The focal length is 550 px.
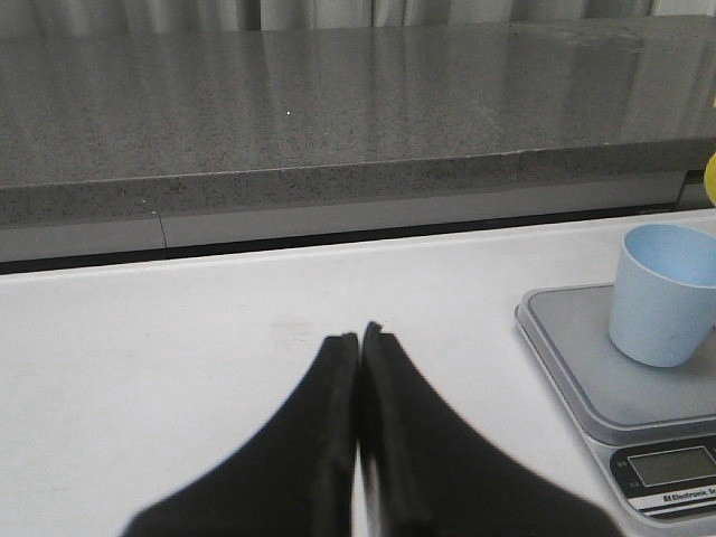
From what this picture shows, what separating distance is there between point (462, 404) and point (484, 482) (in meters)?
0.37

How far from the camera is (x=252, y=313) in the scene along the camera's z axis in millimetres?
505

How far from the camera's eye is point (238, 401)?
419 mm

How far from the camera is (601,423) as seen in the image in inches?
14.21

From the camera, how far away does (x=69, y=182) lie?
516 mm

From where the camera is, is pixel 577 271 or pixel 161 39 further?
pixel 161 39

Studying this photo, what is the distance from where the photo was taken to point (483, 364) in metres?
0.45

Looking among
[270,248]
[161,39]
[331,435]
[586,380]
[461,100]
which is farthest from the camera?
[161,39]

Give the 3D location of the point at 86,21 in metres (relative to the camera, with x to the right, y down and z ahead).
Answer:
(-0.501, -0.408, 1.018)

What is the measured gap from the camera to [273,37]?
1.01 meters

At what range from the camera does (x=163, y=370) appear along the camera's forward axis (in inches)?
17.56

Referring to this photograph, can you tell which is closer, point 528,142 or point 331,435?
point 331,435

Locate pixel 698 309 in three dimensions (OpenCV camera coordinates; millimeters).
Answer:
(218, 42, 356)

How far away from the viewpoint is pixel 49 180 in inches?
20.45

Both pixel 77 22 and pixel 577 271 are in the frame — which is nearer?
pixel 577 271

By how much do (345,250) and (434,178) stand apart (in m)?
0.12

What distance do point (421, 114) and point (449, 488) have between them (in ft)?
2.07

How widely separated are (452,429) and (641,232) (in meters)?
0.37

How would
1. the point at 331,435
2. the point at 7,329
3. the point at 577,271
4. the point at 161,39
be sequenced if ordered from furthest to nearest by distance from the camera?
the point at 161,39, the point at 577,271, the point at 7,329, the point at 331,435

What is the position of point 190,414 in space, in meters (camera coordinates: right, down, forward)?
(-0.125, 0.127, 0.409)

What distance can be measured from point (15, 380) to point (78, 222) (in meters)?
0.17

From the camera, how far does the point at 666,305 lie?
36.1cm

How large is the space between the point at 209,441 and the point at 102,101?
19.86 inches
